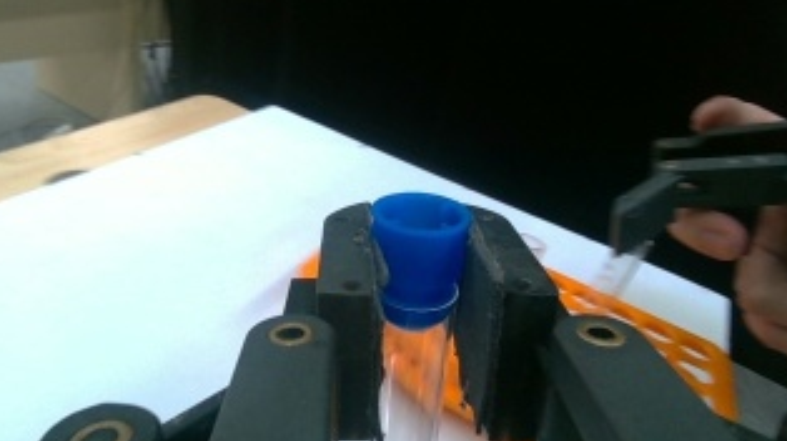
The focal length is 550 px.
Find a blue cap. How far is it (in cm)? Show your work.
Pixel: (402, 211)
Endpoints: (421, 194), (421, 326)
Apparent span = 326 - 194 = 132 px
Physical span ≈ 2.7 cm
Depth = focal length × physical span / apparent span = 550 × 2.7 / 132 = 11.2 cm
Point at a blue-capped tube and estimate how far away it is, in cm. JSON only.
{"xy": [432, 234], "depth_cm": 9.6}
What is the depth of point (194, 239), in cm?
40.3
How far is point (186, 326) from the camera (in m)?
0.33
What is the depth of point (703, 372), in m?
0.32
